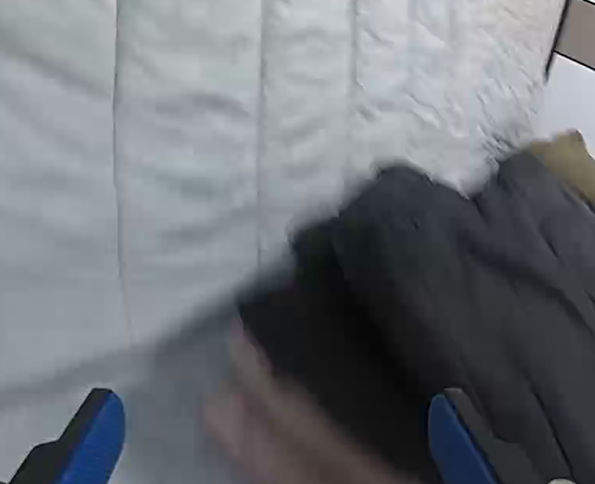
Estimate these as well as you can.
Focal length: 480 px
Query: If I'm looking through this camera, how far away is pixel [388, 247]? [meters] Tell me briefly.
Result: In this image, the depth of pixel [388, 247] is roughly 0.229 meters.
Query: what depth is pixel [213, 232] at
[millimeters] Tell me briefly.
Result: Along the camera's viewing axis, pixel [213, 232] is 406 millimeters out.
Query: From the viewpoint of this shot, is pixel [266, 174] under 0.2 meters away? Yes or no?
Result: No.
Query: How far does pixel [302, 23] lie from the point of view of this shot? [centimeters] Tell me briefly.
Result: Relative to the camera, pixel [302, 23] sits at a depth of 41.5 centimeters.
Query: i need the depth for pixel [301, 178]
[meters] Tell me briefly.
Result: The camera is separated from pixel [301, 178] by 0.478 meters.
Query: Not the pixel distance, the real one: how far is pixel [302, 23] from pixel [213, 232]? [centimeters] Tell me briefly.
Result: In the real scene, pixel [302, 23] and pixel [213, 232] are separated by 20.9 centimeters, point to point.
